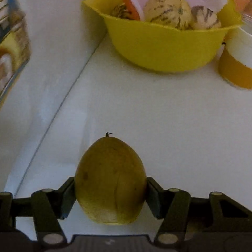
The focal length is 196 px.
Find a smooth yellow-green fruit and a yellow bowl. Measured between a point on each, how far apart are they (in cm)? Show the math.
Smooth yellow-green fruit: at (110, 178), depth ~ 12.0 cm
Yellow bowl: at (164, 49), depth ~ 20.7 cm
Gap in the image plane ~ 14.2 cm
Depth gap = 20.7 - 12.0 = 8.7 cm
Straight-line distance = sqrt(gap in the image plane**2 + depth gap**2) = sqrt(14.2**2 + 8.7**2) = 16.7 cm
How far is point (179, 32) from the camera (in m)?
0.171
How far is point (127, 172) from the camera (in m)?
0.123
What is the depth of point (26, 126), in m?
0.159
